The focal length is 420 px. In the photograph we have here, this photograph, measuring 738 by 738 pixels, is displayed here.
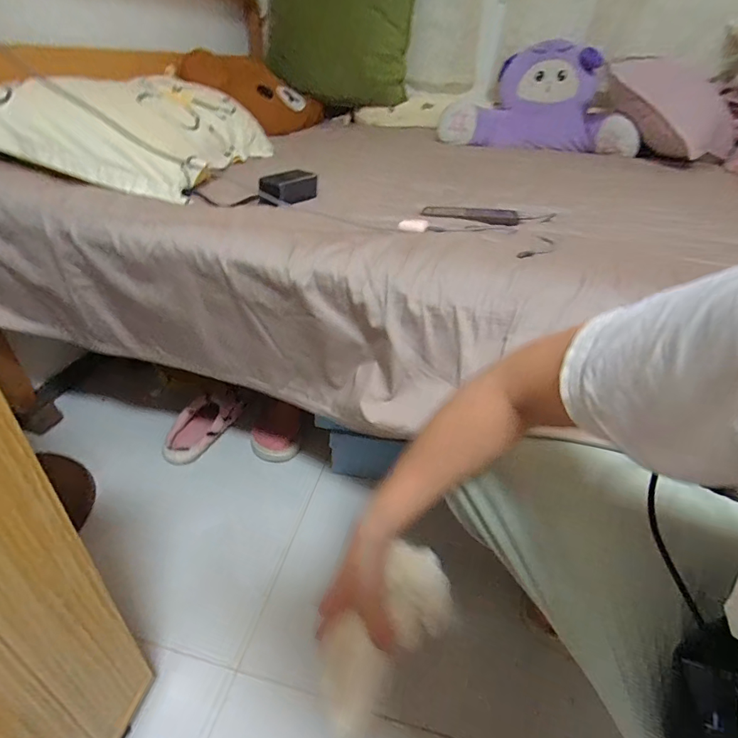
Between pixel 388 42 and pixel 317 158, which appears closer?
pixel 317 158

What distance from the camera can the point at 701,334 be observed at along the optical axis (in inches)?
8.11

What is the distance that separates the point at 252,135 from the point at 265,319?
2.329 feet

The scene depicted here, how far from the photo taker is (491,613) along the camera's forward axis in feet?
2.121

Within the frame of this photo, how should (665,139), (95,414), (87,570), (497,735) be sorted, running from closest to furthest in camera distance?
(87,570) < (497,735) < (95,414) < (665,139)

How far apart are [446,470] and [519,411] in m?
0.084

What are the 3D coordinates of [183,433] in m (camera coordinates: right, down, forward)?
(-0.398, 0.138, 0.899)

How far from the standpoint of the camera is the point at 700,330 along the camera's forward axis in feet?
0.681

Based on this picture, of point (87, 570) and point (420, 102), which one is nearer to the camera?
point (87, 570)

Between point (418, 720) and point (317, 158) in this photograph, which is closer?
point (418, 720)

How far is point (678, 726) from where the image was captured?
0.314 metres

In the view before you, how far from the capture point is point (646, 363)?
0.769 ft

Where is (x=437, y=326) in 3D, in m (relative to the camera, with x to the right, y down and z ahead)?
(0.088, -0.055, 0.536)

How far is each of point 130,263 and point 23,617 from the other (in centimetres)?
45.3

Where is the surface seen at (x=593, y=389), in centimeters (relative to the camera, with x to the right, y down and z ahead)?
(14.3, 1.3, 26.7)

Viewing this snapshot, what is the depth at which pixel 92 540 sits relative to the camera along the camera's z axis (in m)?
0.723

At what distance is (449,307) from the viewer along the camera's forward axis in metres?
0.531

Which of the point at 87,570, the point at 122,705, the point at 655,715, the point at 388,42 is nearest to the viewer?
the point at 655,715

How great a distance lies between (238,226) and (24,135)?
422mm

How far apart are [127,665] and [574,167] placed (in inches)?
57.28

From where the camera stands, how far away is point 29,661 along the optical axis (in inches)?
13.41

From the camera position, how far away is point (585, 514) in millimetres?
396

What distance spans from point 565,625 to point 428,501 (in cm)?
16.4
